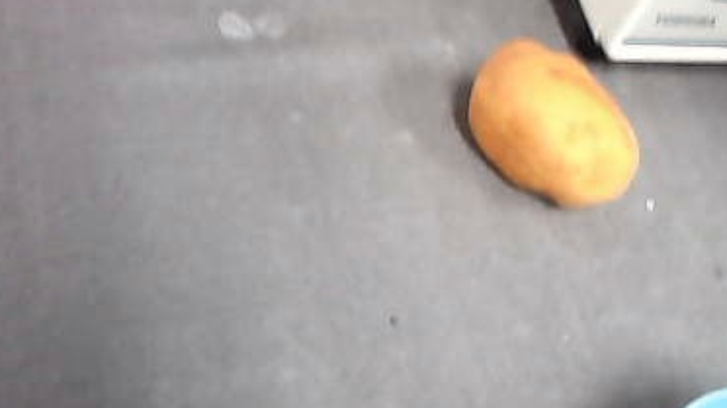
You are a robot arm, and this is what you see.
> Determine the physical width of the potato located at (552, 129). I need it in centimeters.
I'd say 6.4 cm.
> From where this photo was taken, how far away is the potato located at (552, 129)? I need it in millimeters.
421 mm.
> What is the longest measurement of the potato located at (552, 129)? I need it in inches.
3.6 in end to end.
